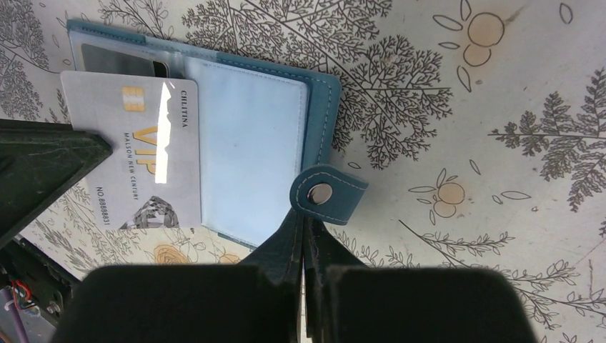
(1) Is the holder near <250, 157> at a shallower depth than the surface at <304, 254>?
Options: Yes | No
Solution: No
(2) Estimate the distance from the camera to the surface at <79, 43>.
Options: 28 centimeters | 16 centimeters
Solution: 16 centimeters
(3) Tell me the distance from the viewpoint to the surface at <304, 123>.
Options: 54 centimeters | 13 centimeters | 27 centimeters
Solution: 13 centimeters
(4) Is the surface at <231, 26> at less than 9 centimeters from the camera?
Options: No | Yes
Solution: No
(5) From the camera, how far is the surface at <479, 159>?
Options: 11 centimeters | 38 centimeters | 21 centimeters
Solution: 11 centimeters
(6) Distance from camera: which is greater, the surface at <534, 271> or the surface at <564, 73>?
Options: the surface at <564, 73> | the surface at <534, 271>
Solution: the surface at <534, 271>
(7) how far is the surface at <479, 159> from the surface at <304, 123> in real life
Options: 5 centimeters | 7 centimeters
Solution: 7 centimeters
